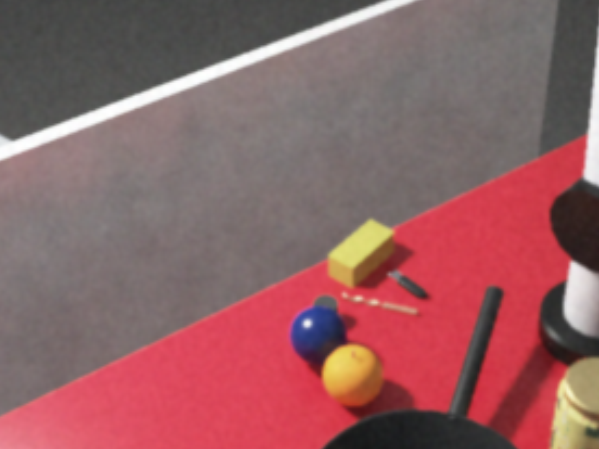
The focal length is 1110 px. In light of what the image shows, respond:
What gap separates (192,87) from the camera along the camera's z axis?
1466 millimetres

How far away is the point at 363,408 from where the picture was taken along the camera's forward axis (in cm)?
119.4

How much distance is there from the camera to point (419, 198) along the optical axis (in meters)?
1.879

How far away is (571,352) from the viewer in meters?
1.207

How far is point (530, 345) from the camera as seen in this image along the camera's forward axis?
125.4 cm

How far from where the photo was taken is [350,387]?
116.1 cm

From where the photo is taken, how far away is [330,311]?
1.218 meters

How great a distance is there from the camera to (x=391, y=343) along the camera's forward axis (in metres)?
1.263

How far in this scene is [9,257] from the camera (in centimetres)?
145.0
